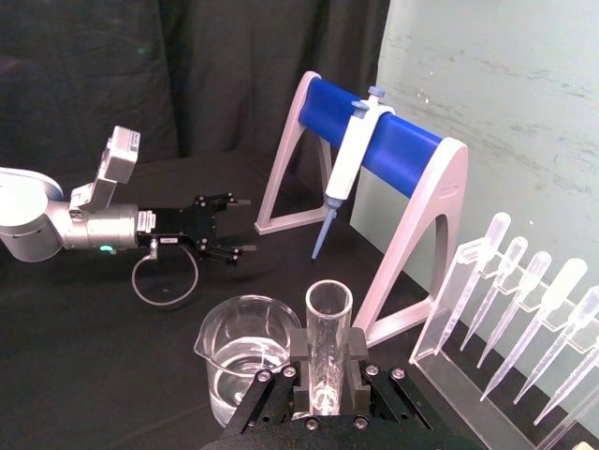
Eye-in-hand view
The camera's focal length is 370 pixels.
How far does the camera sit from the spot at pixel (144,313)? 0.499 m
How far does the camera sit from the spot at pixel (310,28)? 0.841 m
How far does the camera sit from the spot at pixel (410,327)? 0.521 m
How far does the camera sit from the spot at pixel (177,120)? 0.862 m
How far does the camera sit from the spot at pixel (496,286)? 0.344 m
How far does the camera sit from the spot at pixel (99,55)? 0.697 m
